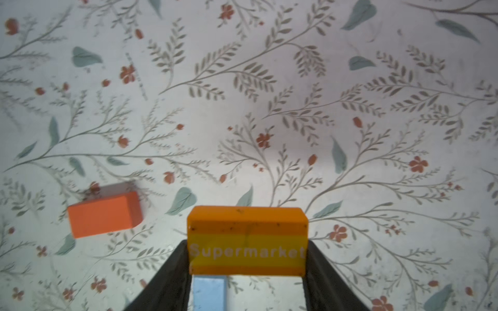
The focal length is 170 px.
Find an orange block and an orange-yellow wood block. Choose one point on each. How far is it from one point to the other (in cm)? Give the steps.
Orange block: pixel (111, 214), depth ≈ 15.8 cm
Orange-yellow wood block: pixel (251, 241), depth ≈ 8.0 cm
Offset across the image ≈ 12.6 cm
Depth offset = 15.8 - 8.0 = 7.8 cm
Total distance = sqrt(offset across the image^2 + depth offset^2) = sqrt(12.6^2 + 7.8^2) = 14.8 cm
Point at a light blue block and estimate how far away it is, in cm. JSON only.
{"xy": [210, 286], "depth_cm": 15.7}
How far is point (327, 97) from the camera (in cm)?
15.7
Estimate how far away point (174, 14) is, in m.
0.16
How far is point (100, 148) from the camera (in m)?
0.17
